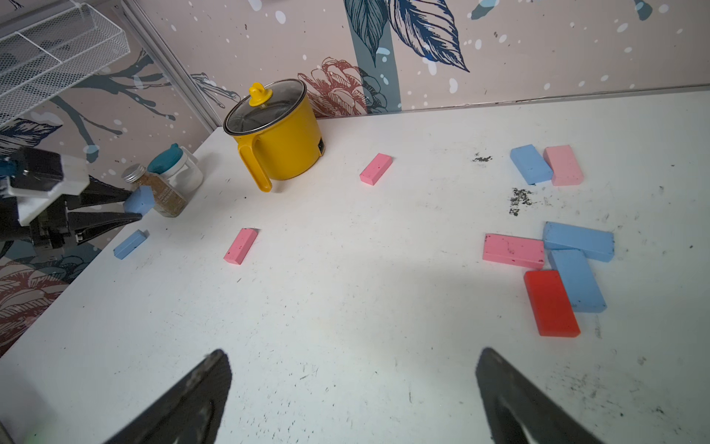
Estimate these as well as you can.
the pink block seen at <513, 250> width (centimeters):
3.2
depth order the teal-lidded jar vs the pink block seen at <513, 250> - farther:
teal-lidded jar
distance from the red block seen at <551, 303> to the blue block seen at <578, 241> (centimeters):
8.0
